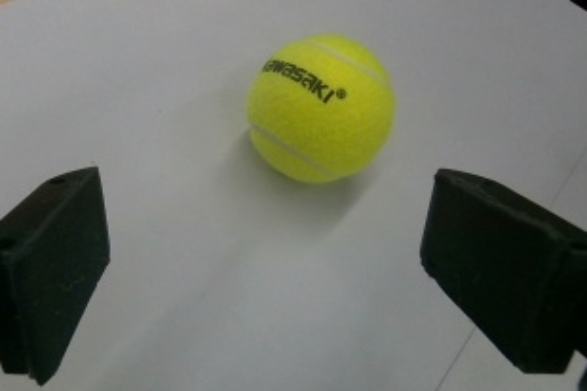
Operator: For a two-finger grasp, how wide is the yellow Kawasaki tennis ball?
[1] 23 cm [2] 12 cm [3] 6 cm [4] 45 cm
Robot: 3
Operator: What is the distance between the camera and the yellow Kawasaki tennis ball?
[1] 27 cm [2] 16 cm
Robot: 2
